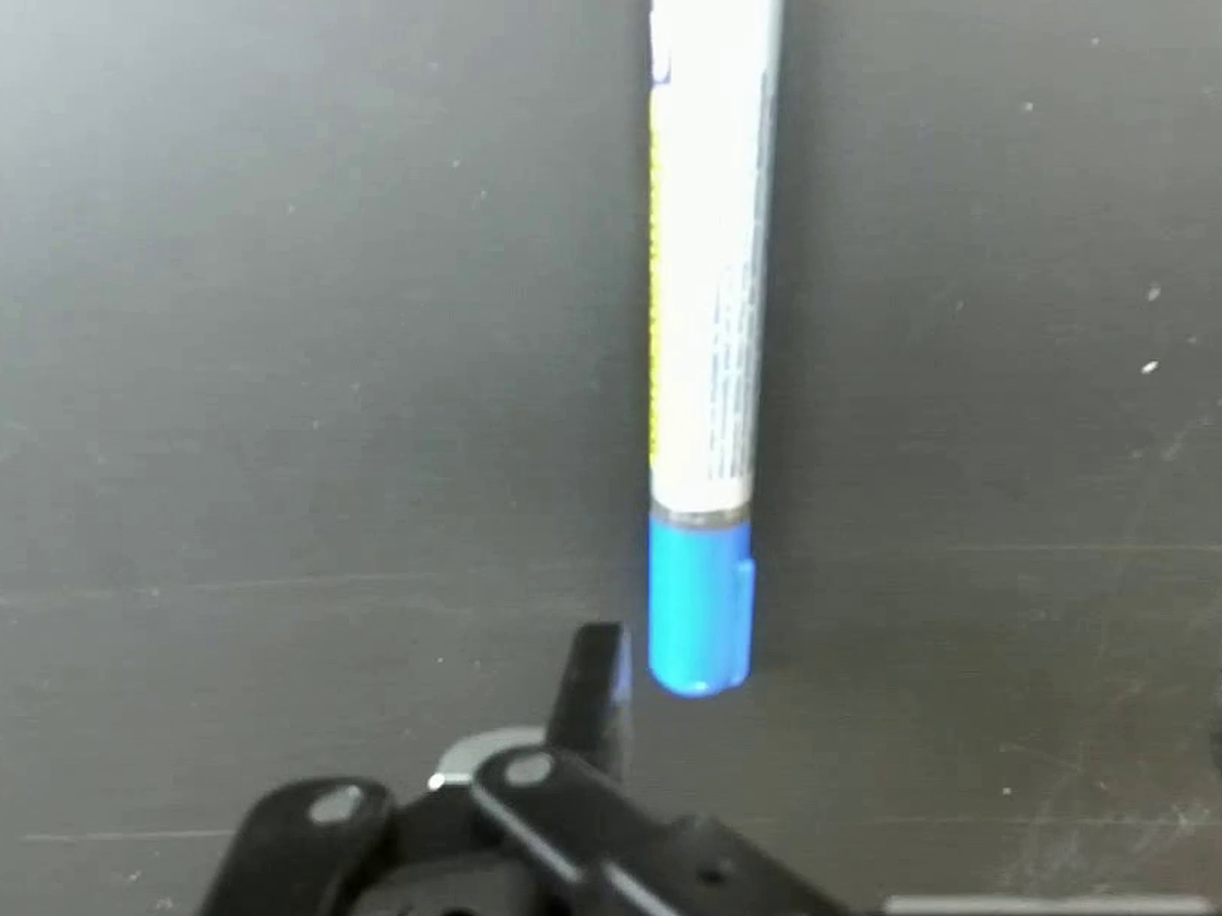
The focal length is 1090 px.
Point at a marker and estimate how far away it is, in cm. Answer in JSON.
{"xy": [707, 299], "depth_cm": 17.5}
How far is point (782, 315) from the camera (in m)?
0.191
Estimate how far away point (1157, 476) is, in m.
0.207
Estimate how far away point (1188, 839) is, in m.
0.247
